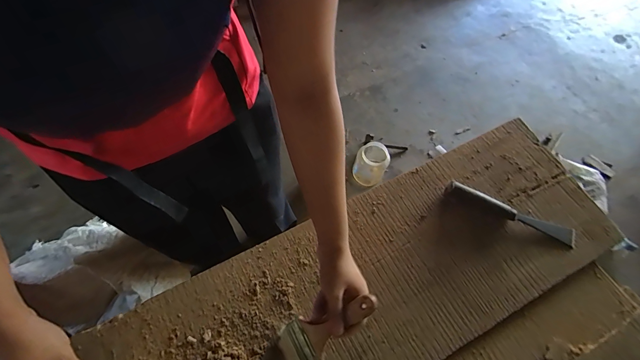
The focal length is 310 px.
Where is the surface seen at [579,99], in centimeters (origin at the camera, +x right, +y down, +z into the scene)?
(116.6, -36.3, 141.3)

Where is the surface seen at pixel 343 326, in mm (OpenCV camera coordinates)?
(33, 202, 433)

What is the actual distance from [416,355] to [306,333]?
0.185 m

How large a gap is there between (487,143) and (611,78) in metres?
1.283

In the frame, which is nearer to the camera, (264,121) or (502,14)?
(264,121)

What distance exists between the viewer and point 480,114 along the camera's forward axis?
54.33 inches

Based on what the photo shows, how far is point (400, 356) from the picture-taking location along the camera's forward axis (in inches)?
19.74

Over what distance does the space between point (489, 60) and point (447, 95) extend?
368 millimetres

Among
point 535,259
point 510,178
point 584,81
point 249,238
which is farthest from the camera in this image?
point 584,81

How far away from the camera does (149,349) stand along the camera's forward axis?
496mm

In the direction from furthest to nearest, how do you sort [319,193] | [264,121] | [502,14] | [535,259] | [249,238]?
[502,14]
[249,238]
[535,259]
[264,121]
[319,193]

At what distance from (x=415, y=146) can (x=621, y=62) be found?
1.072 m

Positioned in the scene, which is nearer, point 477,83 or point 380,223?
point 380,223

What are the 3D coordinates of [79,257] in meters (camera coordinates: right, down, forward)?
(-0.511, 0.165, 0.668)

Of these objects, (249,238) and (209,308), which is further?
(249,238)

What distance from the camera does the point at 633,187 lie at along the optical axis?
125.6 centimetres

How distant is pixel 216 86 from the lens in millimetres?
402

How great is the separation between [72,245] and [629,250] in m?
1.656

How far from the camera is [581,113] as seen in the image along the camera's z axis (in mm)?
1398

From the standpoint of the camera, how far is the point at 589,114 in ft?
4.537

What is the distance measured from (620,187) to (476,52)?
894 mm

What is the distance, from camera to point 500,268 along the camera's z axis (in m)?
0.565

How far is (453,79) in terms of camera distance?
152.8 cm
